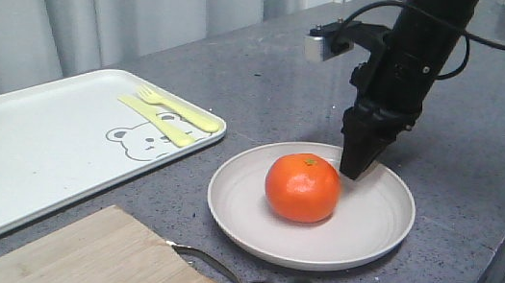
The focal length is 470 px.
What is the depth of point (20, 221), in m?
0.43
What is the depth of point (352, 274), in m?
0.41
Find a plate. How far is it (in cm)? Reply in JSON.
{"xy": [373, 215], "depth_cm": 47.3}
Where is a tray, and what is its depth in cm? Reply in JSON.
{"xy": [53, 143], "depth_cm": 54.9}
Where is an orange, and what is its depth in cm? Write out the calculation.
Position in the image: (303, 183)
Opposite edges: (265, 188), (340, 188)
Size in the image = 340 - 265 = 75 px
Actual size ≈ 7.0 cm
Depth = focal length · actual size / size in the image = 470 · 7.0 / 75 = 43.9 cm
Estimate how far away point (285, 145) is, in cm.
53.2
